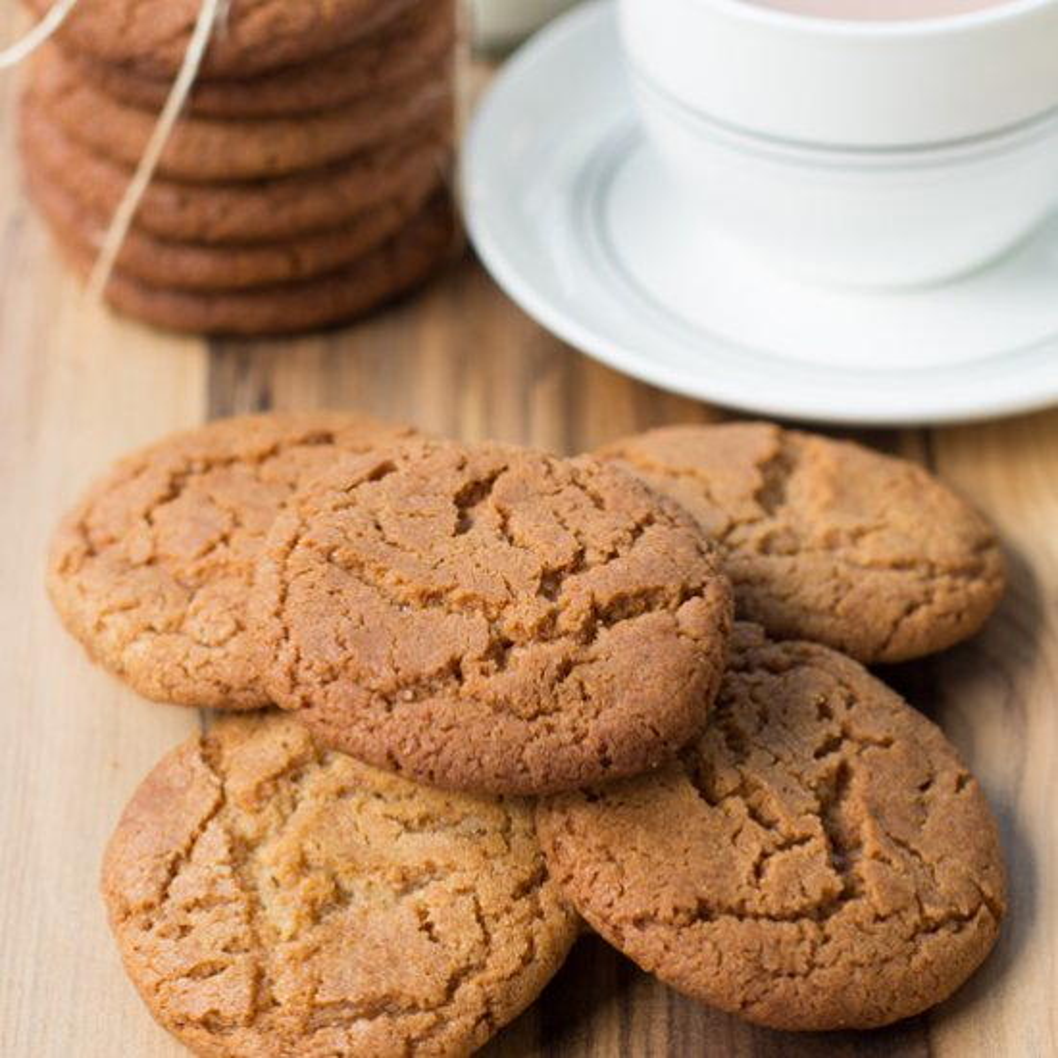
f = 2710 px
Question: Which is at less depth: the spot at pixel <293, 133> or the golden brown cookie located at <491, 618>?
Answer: The golden brown cookie located at <491, 618> is the nearer one.

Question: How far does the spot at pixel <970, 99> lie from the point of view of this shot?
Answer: I'd say 50 centimetres.

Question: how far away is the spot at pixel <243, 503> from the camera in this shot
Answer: 48 centimetres.

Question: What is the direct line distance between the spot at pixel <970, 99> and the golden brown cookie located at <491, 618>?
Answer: Somewhere around 14 centimetres.

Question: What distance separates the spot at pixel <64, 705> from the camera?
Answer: Somewhere near 49 centimetres.

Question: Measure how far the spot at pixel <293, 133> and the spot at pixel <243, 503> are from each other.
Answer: Just about 9 centimetres.

